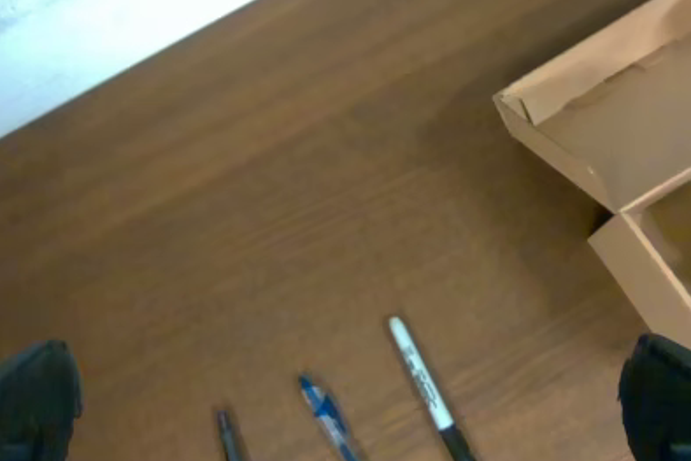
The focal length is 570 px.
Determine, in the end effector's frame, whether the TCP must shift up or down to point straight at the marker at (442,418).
In the gripper's own frame, the vertical direction toward the marker at (442,418) is down.
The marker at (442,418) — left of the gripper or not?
no
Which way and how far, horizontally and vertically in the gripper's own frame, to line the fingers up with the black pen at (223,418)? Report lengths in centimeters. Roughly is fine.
Shift 11 cm to the left and 31 cm down.
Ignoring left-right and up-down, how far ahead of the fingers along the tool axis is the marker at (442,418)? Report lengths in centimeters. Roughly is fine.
It's 22 cm.
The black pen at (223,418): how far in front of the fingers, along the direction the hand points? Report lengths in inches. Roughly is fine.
Roughly 10 in ahead of the tips.
